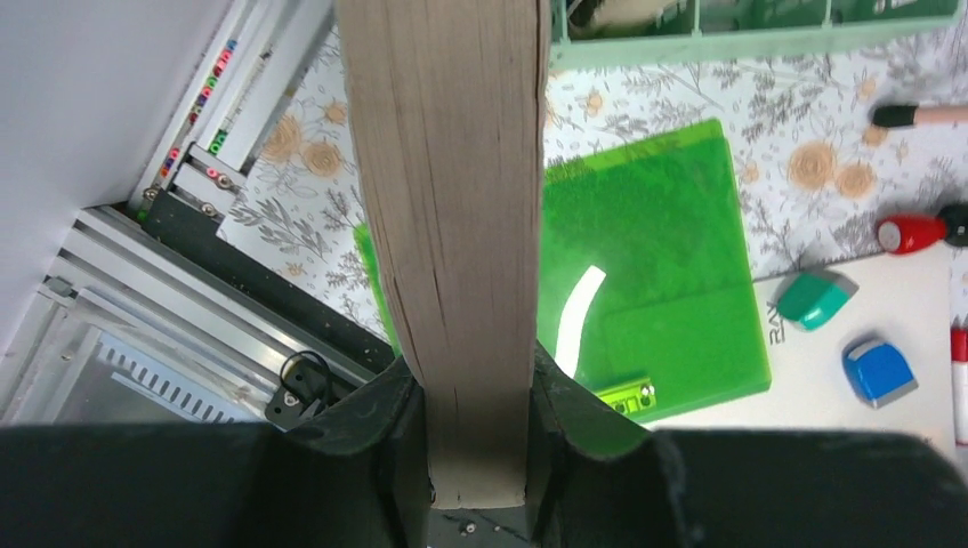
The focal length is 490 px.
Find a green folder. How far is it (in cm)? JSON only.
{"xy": [639, 219], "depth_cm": 41.3}
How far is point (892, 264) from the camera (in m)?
0.430
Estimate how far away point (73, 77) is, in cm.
30.8
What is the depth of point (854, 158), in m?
0.406
